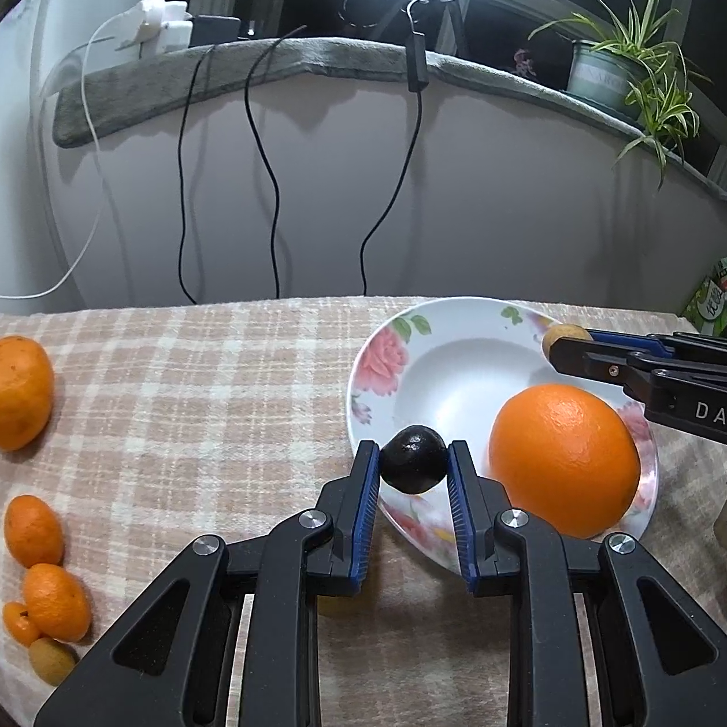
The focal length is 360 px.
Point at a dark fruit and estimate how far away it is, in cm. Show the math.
Pixel: (412, 464)
Endpoints: (391, 485), (439, 436)
Apparent size = √((439 - 391)² + (485 - 436)²) = 69 px
Physical size ≈ 2.2 cm
Distance from the camera = focal length × physical size / apparent size = 360 × 2.2 / 69 = 11.5 cm
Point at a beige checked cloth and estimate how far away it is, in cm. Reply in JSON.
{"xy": [193, 420], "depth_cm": 16.7}
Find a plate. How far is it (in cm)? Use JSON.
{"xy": [444, 363], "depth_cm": 21.3}
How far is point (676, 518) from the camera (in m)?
0.174
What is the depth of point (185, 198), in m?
0.315
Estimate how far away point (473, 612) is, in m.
0.129
